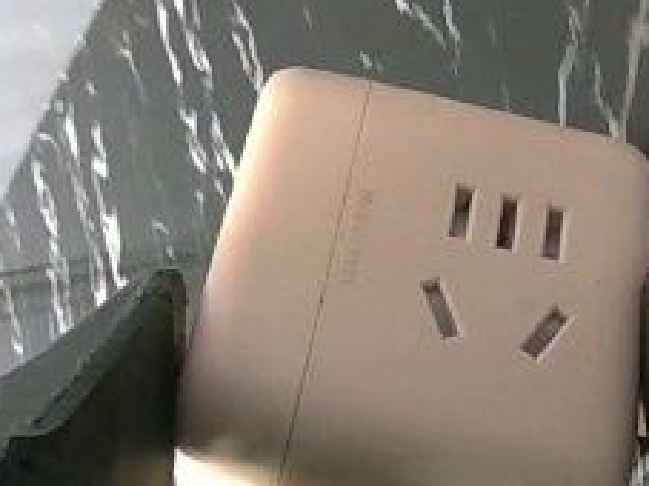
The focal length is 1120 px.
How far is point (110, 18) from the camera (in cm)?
42.6
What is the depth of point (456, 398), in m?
0.13
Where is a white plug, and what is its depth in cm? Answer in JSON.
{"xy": [413, 350], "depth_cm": 13.6}
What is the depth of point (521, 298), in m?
0.14
